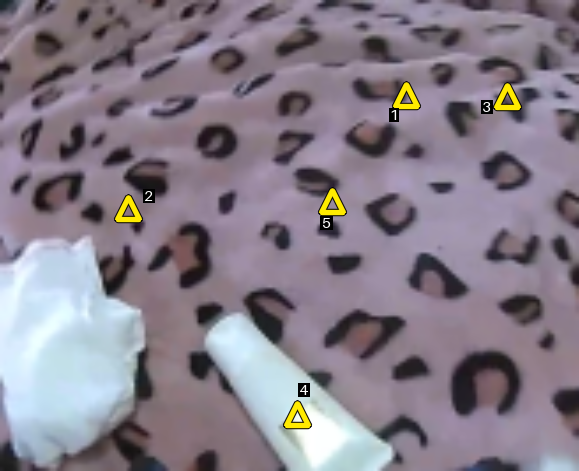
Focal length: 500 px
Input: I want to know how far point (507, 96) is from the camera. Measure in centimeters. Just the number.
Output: 33.3
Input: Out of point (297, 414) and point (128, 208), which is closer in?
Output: point (297, 414)
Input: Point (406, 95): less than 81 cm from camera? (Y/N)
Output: Y
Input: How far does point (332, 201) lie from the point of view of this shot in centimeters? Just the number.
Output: 30.0
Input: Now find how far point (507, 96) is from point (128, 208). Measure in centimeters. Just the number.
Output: 27.7
